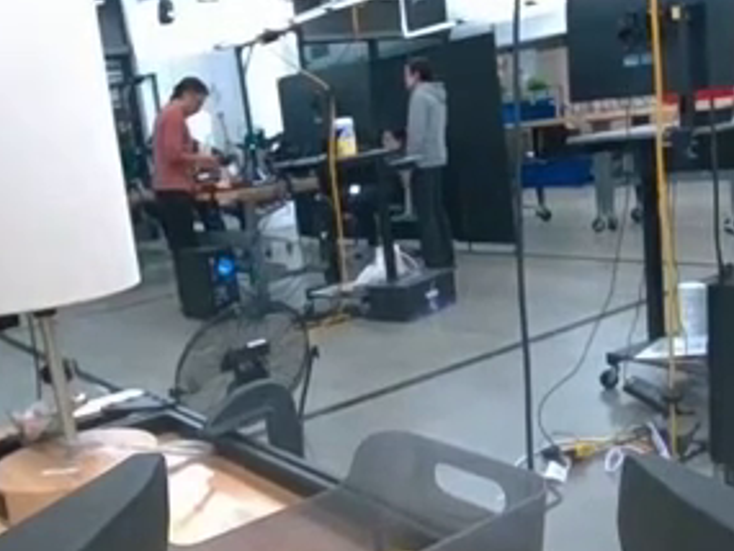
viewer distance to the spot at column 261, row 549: 0.475 m.
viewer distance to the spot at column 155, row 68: 5.177 m.
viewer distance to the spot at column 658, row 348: 3.057 m.
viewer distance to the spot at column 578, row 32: 2.943 m.
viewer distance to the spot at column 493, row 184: 4.789 m.
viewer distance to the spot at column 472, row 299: 4.766 m.
